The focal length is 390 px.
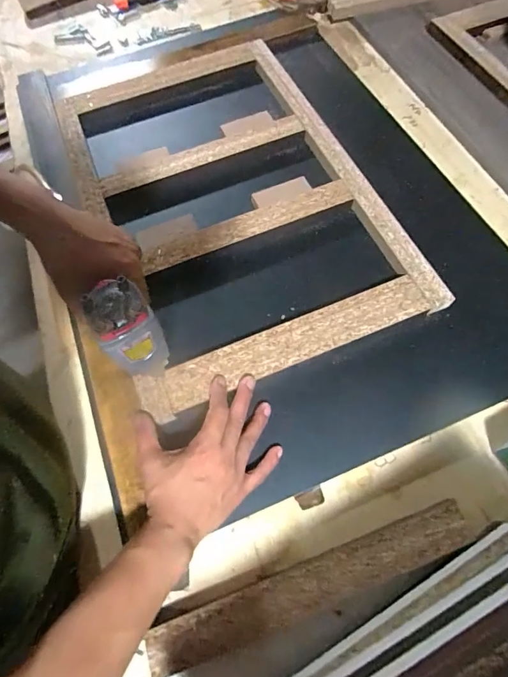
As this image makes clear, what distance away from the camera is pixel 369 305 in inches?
18.13

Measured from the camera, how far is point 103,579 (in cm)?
30.2

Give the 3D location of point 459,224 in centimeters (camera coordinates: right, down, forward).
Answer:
(27.9, -15.8, 54.3)

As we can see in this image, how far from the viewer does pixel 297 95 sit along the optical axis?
0.613m

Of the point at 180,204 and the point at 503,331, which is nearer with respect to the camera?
the point at 503,331

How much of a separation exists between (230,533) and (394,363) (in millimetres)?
254

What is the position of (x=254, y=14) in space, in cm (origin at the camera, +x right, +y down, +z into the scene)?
(-0.1, -65.7, 76.2)

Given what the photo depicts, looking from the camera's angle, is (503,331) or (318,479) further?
(503,331)

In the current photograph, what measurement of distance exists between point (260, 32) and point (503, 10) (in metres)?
0.441

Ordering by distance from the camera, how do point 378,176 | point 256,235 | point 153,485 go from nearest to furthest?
point 153,485
point 256,235
point 378,176

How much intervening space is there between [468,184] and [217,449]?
51.8 centimetres

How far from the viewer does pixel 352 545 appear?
0.390 m

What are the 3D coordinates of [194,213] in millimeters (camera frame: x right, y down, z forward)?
(-85, -178, 542)

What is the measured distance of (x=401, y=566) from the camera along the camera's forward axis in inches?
14.82

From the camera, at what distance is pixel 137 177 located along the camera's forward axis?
1.775ft

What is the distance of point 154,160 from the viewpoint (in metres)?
0.554

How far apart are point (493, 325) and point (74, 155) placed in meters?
0.621

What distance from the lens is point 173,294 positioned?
498 mm

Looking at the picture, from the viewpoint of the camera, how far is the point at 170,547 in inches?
12.96

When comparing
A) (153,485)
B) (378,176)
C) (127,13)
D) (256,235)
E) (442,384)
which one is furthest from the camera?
(127,13)

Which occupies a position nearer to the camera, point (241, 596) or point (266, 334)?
point (241, 596)

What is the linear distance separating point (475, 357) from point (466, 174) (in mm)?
296

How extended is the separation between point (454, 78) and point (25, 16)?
0.870 m
